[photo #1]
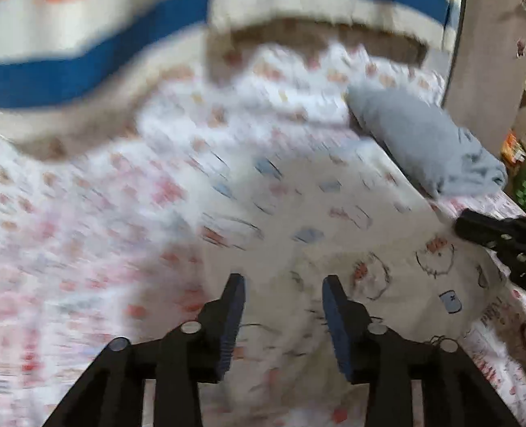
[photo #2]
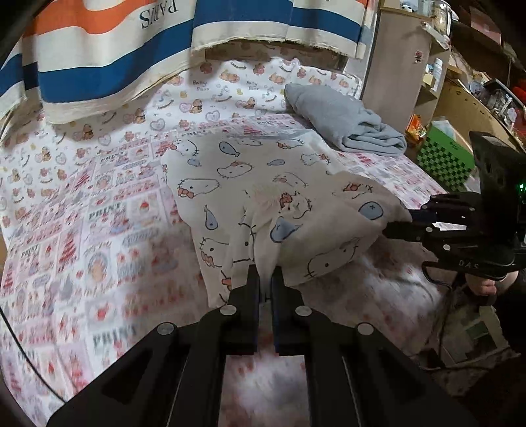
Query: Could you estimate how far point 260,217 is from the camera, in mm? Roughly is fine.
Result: 138 mm
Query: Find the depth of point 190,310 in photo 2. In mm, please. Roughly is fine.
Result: 146 mm
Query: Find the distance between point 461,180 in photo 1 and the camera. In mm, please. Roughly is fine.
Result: 285 mm
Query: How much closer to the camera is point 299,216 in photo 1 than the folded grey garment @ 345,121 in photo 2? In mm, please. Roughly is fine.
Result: 104 mm
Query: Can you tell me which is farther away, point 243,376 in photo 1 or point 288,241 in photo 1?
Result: point 288,241 in photo 1
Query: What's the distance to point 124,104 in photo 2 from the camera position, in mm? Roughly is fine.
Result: 292 mm
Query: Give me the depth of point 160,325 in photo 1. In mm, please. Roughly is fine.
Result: 156 mm
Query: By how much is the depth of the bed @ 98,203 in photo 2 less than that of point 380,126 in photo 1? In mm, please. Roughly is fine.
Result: 127 mm
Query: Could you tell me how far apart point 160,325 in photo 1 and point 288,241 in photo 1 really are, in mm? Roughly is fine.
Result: 121 mm
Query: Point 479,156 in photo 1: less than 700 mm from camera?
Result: yes
